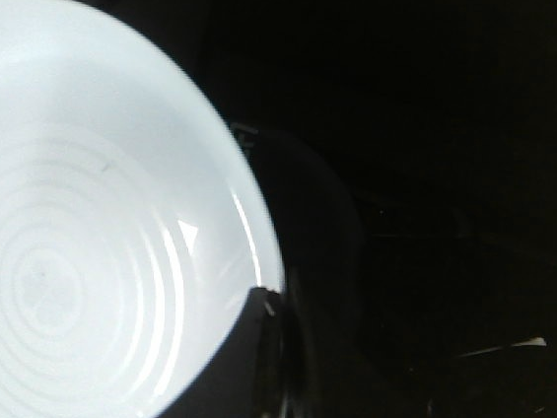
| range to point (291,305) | 0.101 metres |
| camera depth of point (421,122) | 0.192 metres |
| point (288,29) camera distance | 0.205 metres |
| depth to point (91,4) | 0.234 metres |
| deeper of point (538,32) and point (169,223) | point (538,32) |
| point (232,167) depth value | 0.126 metres |
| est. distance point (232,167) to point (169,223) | 0.032 metres |
